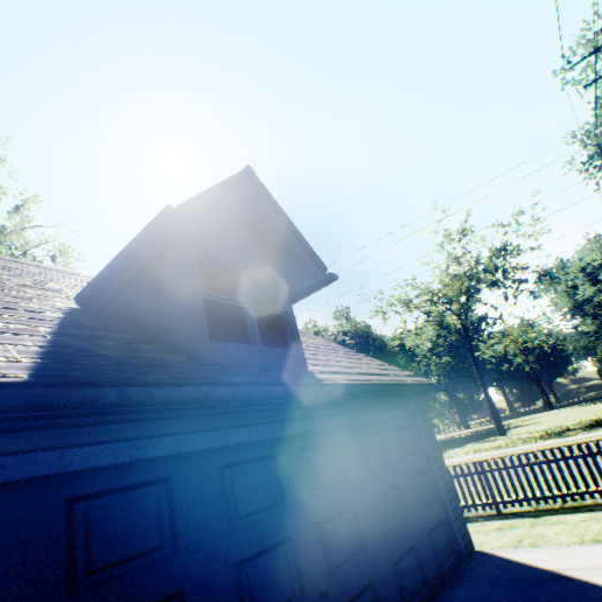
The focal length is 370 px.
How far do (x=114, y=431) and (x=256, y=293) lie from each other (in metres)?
3.46

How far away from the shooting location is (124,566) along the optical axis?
8.86 ft

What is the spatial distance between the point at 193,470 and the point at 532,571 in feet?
19.8

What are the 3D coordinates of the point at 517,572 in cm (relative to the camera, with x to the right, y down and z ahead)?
(356, 449, 602)

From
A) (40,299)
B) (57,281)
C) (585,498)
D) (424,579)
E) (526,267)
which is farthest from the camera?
(526,267)

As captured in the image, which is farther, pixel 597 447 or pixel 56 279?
pixel 597 447

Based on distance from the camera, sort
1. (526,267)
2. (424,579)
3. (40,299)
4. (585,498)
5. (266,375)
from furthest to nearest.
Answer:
1. (526,267)
2. (585,498)
3. (424,579)
4. (40,299)
5. (266,375)

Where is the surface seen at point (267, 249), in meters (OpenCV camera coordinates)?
(-0.60, -0.90, 6.66)

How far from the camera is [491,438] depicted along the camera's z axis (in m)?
37.1

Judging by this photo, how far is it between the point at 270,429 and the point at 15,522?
2.64 m

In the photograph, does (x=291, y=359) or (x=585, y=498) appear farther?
(x=585, y=498)

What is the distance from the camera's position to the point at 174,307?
16.3 feet

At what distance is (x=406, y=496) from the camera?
253 inches

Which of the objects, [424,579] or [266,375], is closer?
[266,375]

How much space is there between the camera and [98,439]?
293 cm

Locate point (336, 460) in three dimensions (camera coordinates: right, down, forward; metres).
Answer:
(0.51, 2.34, 5.32)

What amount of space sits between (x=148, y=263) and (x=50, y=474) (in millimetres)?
2873

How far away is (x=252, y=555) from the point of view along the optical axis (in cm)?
359

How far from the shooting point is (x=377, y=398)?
7026mm

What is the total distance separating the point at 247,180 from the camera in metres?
6.07

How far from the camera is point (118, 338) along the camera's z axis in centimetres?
429

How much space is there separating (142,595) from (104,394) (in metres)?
1.61

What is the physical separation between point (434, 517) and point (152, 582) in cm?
581
